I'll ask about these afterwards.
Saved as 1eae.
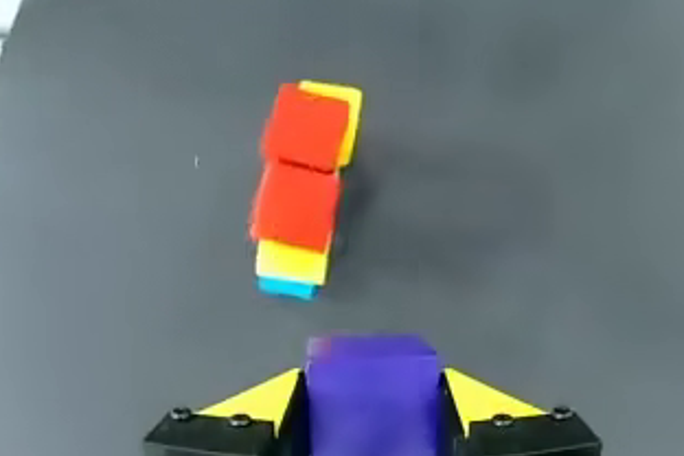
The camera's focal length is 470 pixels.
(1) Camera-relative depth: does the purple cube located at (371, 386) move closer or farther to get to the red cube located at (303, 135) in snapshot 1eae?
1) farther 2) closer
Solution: 1)
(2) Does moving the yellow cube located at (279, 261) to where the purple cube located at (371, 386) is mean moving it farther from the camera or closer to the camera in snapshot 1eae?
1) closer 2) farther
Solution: 1)
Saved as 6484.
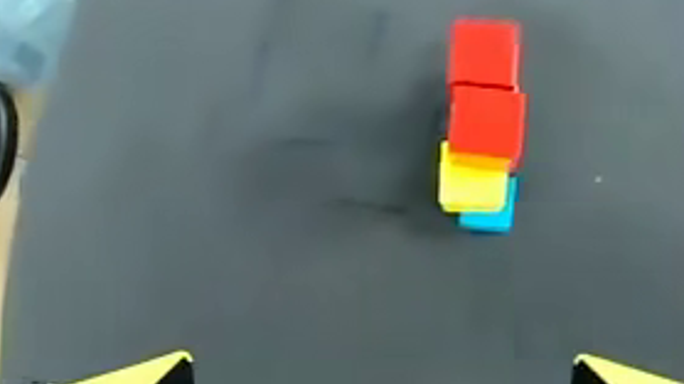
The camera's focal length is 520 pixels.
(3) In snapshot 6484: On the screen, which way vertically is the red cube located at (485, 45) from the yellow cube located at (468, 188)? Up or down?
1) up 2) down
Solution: 1)
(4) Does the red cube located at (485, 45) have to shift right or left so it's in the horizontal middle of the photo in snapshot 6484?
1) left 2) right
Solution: 1)
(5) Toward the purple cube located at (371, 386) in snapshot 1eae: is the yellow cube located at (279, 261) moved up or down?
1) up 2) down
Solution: 2)
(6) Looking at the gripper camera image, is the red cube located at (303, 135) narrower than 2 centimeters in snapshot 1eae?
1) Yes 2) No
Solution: 2)
